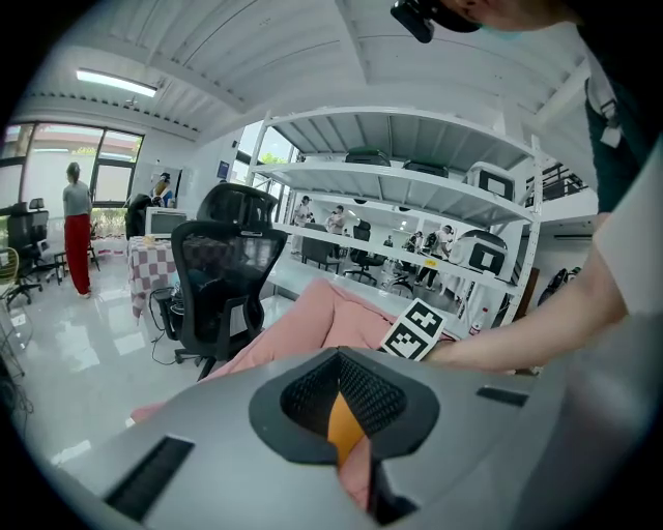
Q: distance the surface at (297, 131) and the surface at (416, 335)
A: around 155.2 cm
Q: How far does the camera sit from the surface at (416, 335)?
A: around 19.5 cm
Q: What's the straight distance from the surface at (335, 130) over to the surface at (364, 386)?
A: around 143.6 cm
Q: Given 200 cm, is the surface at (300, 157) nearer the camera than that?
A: yes
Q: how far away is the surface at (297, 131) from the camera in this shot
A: around 105.7 cm
